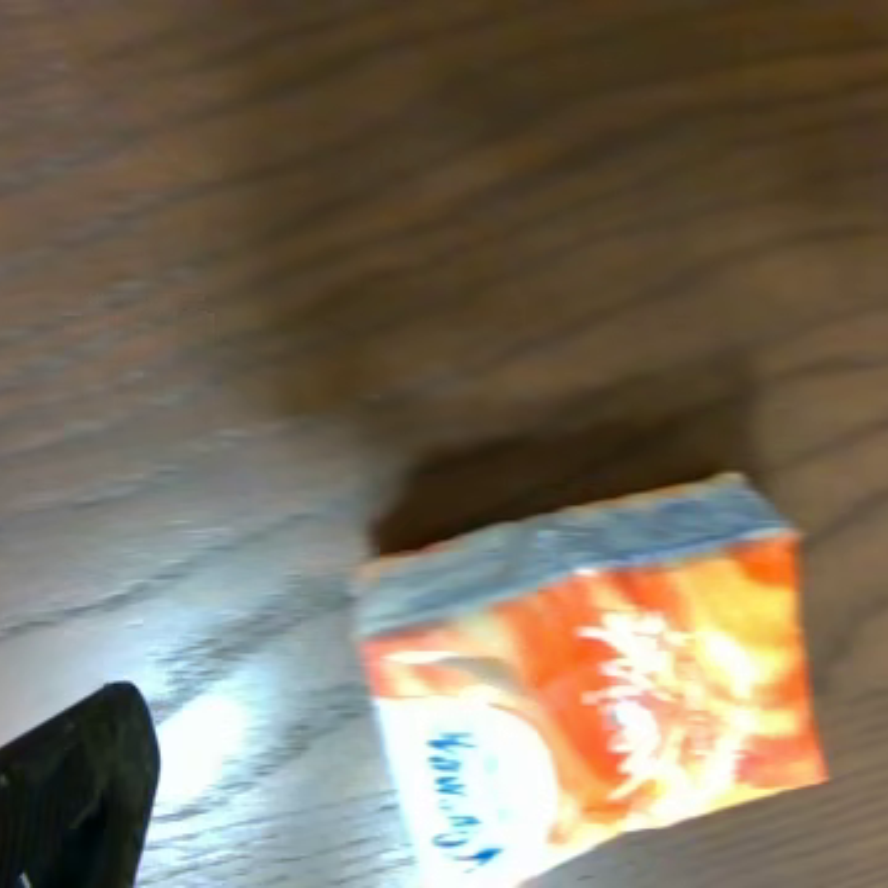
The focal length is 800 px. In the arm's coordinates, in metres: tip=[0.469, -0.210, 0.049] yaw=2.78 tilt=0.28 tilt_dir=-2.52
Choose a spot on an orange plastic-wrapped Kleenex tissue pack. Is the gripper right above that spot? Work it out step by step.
Orange plastic-wrapped Kleenex tissue pack: pixel (583, 654)
Going straight down, the gripper lands at: (503, 641)
Offset right in the picture: about 0.013 m
Offset up in the picture: about -0.004 m
Picture right, in the arm's axes = (cos(yaw), sin(yaw)) = (cos(2.78), sin(2.78)) = (-0.935, 0.354)
Picture up, in the arm's axes = (-sin(yaw), cos(yaw)) = (-0.354, -0.935)
Move = offset right * picture right + offset up * picture up = 0.013 * (-0.935, 0.354) + (-0.004) * (-0.354, -0.935) = (-0.011, 0.008) m
New position = tip + move = (0.469, -0.210) + (-0.011, 0.008) = (0.458, -0.202) m
Length of the move = sqrt((-0.011)^2 + 0.008^2) = 0.014 m
Lined up (within 0.02 m)? 0.014 < 0.02, so yes
